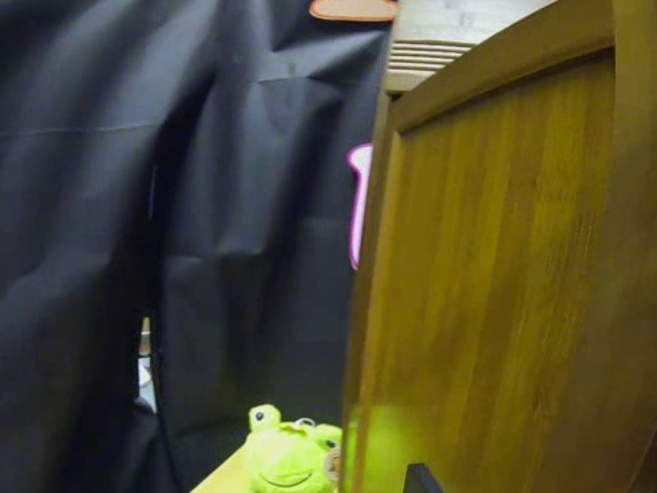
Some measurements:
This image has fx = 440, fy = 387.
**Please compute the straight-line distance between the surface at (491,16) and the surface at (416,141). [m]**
0.092m

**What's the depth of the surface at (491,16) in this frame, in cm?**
18.4cm

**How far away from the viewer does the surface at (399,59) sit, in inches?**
7.8in

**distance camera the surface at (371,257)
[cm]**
21.8cm

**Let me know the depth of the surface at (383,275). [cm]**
21.3cm

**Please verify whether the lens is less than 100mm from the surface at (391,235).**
nope

